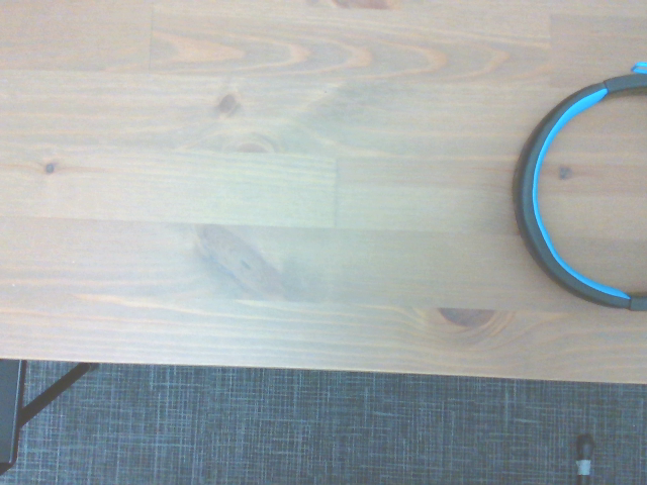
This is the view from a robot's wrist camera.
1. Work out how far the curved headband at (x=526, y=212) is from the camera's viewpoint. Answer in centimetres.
It's roughly 36.5 centimetres from the lens.
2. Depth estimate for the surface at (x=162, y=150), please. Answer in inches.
I'd say 15.3 inches.
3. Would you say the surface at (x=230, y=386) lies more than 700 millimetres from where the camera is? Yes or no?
Yes.
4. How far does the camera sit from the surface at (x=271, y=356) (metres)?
About 0.384 metres from the camera.
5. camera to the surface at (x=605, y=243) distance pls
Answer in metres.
0.377 metres from the camera.
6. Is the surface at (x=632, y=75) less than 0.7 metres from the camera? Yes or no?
Yes.
